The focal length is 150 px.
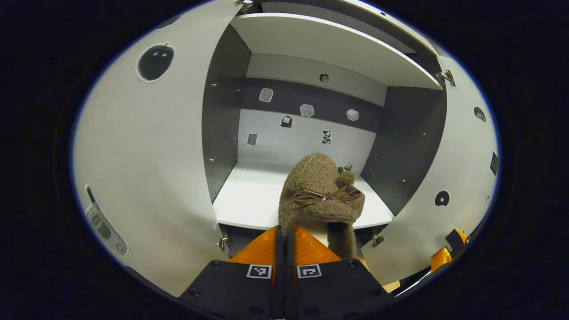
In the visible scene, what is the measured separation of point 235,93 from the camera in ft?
1.047

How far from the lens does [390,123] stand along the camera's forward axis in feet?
1.315

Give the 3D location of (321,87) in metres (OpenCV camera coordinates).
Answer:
(0.120, -0.271, 0.382)

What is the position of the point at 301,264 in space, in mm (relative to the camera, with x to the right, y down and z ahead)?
(11, 74, 69)

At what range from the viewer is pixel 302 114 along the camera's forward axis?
0.428m

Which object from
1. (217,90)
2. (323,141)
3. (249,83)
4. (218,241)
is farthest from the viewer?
(323,141)

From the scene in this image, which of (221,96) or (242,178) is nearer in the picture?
(221,96)

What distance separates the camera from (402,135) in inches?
13.90

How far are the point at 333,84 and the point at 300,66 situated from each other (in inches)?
4.88

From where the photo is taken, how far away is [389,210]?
0.361 metres

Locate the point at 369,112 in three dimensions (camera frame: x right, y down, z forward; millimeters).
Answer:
(321, -213, 431)

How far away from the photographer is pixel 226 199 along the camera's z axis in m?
0.325

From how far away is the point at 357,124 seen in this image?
454mm

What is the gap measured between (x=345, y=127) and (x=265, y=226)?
1.425ft

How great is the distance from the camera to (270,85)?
37.2 centimetres

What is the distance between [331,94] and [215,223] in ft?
1.731

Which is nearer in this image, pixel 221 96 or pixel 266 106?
pixel 221 96

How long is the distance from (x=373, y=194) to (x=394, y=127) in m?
0.292

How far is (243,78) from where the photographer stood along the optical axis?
1.117ft

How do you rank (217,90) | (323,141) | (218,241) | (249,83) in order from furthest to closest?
(323,141) → (249,83) → (218,241) → (217,90)

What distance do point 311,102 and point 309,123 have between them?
79mm

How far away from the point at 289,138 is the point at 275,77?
0.758ft

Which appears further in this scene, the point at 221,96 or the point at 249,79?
the point at 249,79
